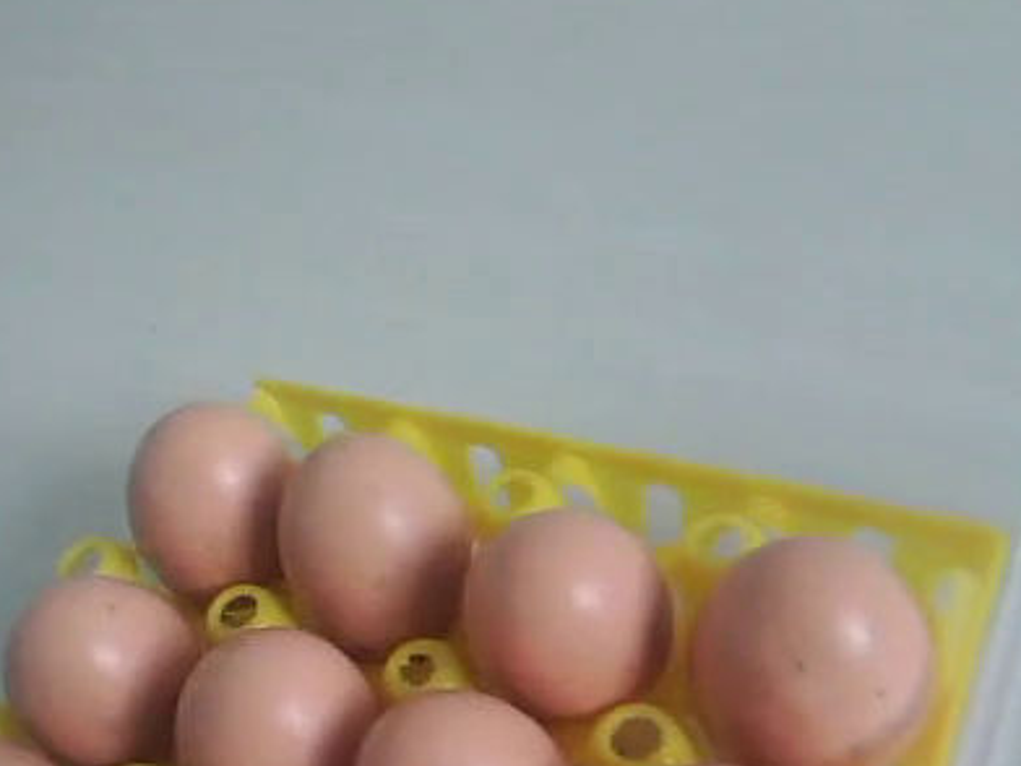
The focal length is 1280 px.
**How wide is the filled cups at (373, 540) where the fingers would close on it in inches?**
~1.6 inches

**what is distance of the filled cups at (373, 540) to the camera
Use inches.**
~10.1 inches

